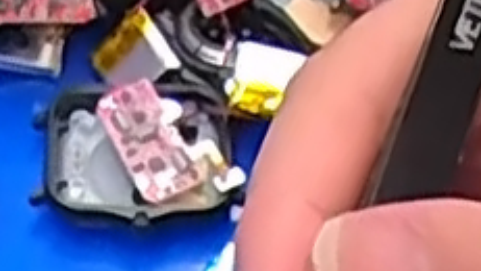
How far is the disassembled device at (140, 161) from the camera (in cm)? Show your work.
Edges: (42, 175), (245, 175)
Real size ≈ 4.7 cm
Size in the image = 245 − 42 = 203 px
Focal length ≈ 1190 px
Depth = focal length × real size / size in the image = 1190 × 4.7 / 203 = 27.6 cm
